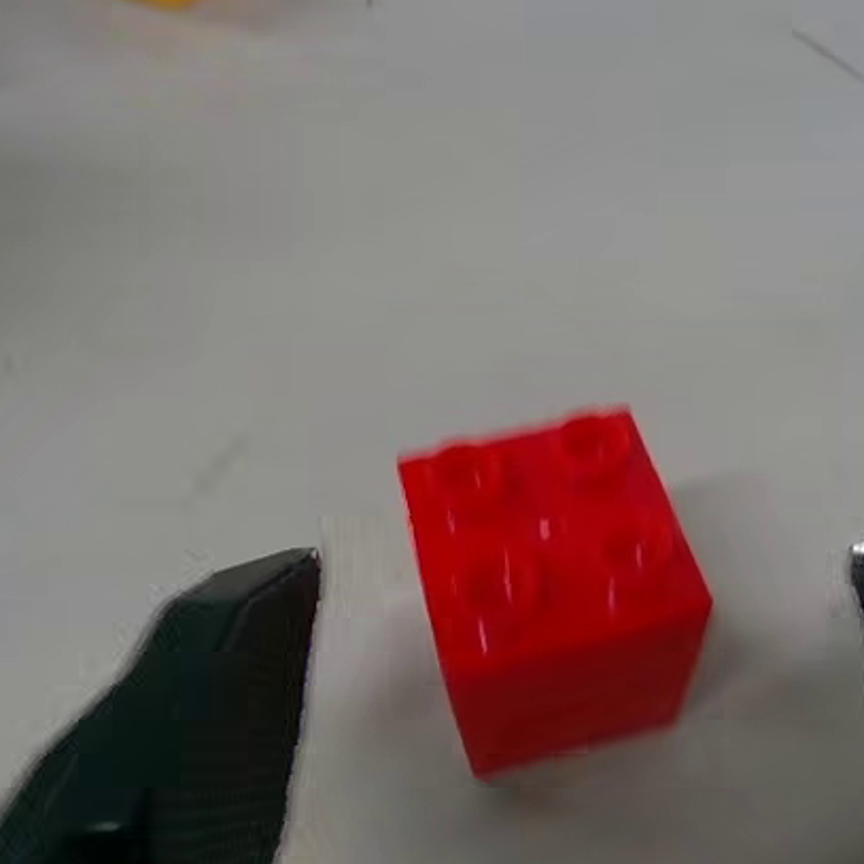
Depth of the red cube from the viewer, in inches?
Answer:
It's about 3.9 inches away.
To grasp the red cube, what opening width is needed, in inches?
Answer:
Approximately 1.3 inches.
